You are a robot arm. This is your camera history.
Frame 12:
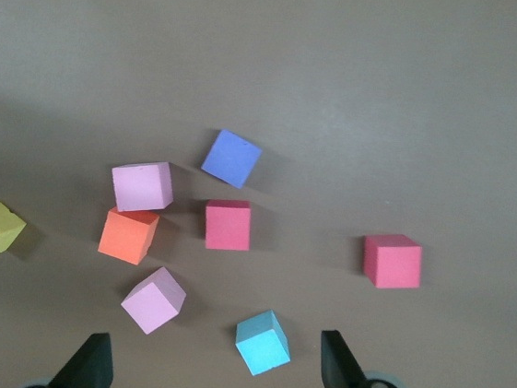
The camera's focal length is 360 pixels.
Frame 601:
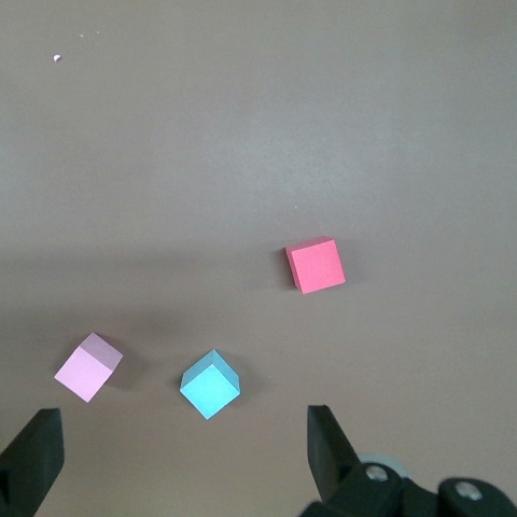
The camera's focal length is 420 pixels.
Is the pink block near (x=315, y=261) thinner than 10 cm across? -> Yes.
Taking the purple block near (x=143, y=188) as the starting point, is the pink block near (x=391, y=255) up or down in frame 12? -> down
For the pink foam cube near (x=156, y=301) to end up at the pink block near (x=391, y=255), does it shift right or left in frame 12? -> right
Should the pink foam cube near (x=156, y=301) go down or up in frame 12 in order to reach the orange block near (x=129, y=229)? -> up
